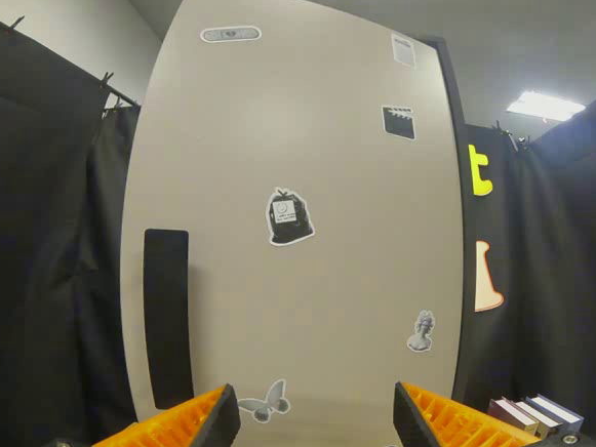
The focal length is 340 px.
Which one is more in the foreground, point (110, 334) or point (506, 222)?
point (110, 334)
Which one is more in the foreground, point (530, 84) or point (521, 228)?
point (521, 228)
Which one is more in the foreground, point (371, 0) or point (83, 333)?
point (83, 333)
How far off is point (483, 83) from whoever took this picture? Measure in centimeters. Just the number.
249.3
